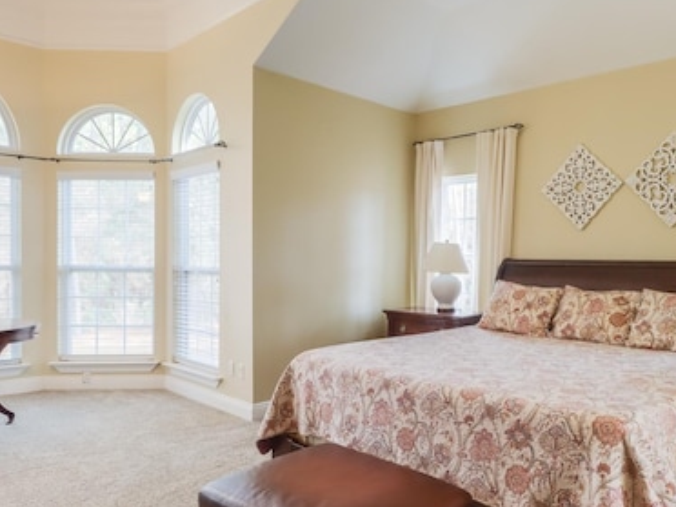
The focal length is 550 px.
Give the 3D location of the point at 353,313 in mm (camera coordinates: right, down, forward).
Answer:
(164, 558, 5029)

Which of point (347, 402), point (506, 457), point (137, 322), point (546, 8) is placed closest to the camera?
point (506, 457)

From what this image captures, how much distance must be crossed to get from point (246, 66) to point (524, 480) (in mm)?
3788

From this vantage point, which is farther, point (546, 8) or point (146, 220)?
point (146, 220)

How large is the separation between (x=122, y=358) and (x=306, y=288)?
2.05 meters

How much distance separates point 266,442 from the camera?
305 cm

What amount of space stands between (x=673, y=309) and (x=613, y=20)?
7.02 feet

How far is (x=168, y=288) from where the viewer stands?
550cm

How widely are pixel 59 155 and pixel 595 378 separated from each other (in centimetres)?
521

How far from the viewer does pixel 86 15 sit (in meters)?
5.60

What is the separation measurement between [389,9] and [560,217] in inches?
83.9

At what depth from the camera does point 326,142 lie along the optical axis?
192 inches

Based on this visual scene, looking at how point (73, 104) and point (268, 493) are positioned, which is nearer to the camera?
point (268, 493)

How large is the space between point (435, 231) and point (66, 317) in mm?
3571

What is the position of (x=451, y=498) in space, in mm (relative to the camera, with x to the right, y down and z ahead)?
(392, 849, 1795)

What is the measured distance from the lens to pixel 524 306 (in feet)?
12.5

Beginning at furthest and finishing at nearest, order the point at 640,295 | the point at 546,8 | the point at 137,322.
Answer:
the point at 137,322, the point at 546,8, the point at 640,295

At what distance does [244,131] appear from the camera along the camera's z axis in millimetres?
4544

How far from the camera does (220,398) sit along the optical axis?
473 centimetres

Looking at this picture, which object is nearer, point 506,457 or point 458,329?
point 506,457

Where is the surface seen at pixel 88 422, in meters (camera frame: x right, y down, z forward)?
(-1.85, 1.30, 4.45)

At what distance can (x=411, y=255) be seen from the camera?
5.51 m

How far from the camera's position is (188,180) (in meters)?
5.32
